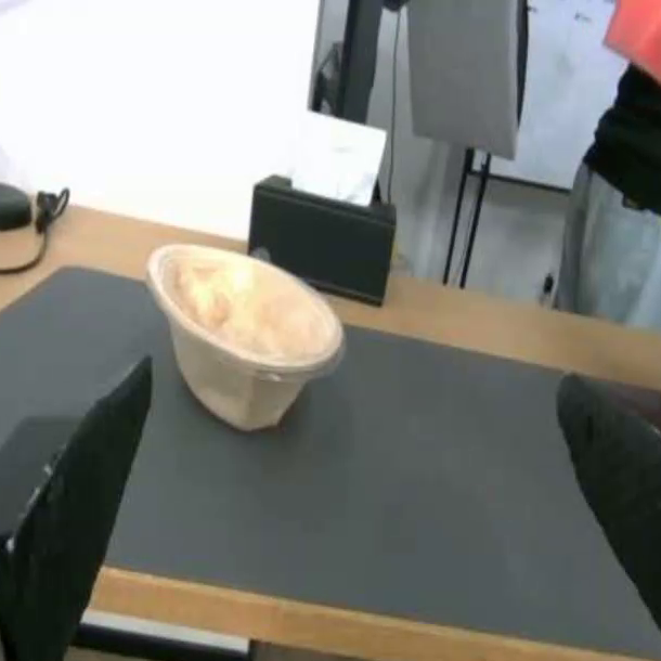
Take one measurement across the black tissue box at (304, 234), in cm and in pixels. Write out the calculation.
Actual span: about 19.7 cm
Opposite edges: (250, 220), (391, 257)
Apparent span = sqrt((391 - 250)^2 + (257 - 220)^2) = 146 px
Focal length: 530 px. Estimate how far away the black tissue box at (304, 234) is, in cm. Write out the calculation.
Depth = focal length * actual span / apparent span = 530 * 19.7 / 146 = 71.5 cm
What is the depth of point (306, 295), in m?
0.485
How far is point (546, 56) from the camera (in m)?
2.673
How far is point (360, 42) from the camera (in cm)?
93.4
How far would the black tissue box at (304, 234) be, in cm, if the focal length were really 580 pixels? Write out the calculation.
Depth = focal length * actual span / apparent span = 580 * 19.7 / 146 = 78.3 cm
